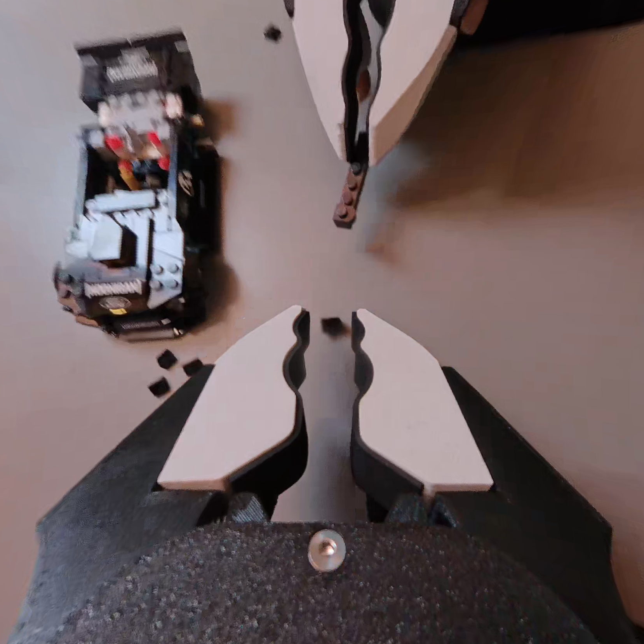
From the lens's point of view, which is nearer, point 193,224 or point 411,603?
point 411,603

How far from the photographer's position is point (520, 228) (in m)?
0.17

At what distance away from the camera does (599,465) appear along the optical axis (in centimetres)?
13.9

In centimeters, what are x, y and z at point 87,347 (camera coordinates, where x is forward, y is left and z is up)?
(18.5, 13.4, -1.5)

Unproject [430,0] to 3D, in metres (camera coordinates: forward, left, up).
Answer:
(0.114, -0.039, 0.113)

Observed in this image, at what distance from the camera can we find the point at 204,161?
192mm

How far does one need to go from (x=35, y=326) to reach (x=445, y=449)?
233mm

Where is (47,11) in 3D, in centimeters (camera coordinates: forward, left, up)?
(24.8, 20.0, 22.7)

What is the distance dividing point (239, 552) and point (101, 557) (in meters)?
0.02

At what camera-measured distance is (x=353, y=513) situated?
0.15 metres

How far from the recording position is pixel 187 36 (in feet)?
0.74

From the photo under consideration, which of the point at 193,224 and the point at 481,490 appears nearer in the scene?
the point at 481,490

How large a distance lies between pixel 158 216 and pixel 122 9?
0.19 meters

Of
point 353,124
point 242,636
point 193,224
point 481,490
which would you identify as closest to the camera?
point 242,636

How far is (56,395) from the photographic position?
0.594 feet

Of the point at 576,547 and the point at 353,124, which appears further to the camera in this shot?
the point at 353,124

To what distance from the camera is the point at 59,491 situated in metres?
0.17

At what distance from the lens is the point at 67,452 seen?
17.3 cm

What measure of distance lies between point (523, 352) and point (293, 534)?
151mm

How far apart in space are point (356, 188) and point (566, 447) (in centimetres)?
16.0

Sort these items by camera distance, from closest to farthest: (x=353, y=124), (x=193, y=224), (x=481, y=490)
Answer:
(x=481, y=490), (x=353, y=124), (x=193, y=224)

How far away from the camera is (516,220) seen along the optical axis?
0.553 ft

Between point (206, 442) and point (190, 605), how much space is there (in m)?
0.03
